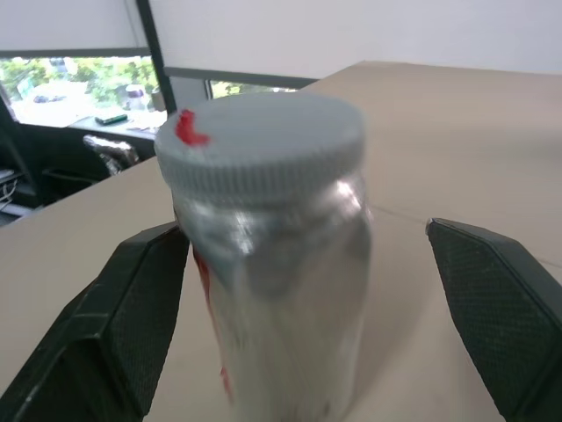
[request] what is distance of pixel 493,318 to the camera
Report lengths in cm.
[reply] Approx. 7.0 cm
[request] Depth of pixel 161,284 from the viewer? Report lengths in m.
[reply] Approx. 0.076 m
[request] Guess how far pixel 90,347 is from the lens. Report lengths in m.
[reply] Approx. 0.056 m
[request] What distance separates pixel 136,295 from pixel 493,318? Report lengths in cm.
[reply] Approx. 7.1 cm
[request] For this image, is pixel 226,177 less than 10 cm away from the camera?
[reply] Yep
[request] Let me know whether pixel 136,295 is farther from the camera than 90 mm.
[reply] Nope
